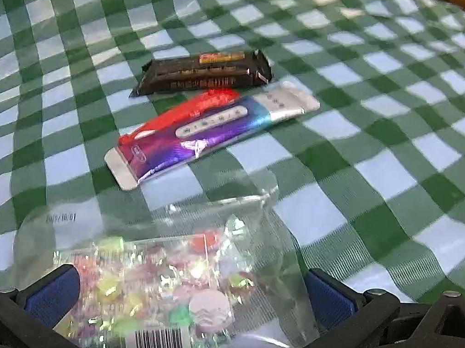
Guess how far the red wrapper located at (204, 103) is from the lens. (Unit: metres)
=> ~0.264 metres
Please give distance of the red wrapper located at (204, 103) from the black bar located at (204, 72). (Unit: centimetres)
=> ~3.6 centimetres
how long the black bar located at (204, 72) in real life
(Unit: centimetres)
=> ~11.4 centimetres
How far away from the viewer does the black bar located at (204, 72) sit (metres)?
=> ~0.279 metres
